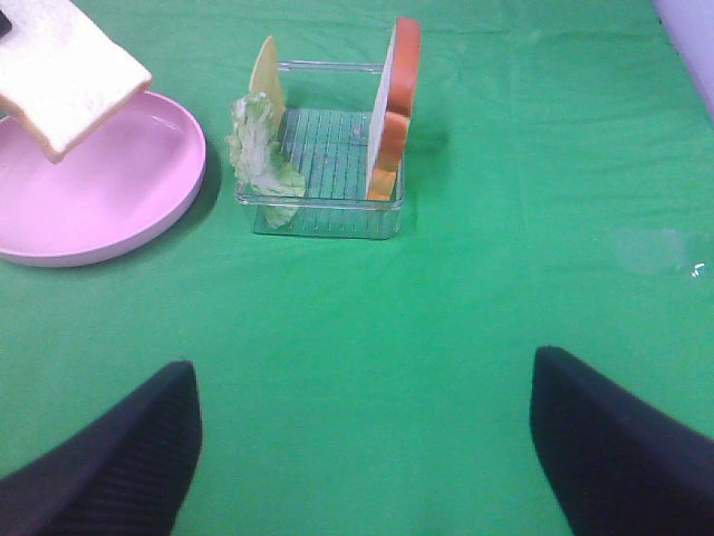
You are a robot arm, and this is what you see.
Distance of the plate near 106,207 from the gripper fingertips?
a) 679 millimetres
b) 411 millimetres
b
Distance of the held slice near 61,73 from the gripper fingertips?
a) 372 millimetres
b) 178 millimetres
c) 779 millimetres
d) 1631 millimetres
a
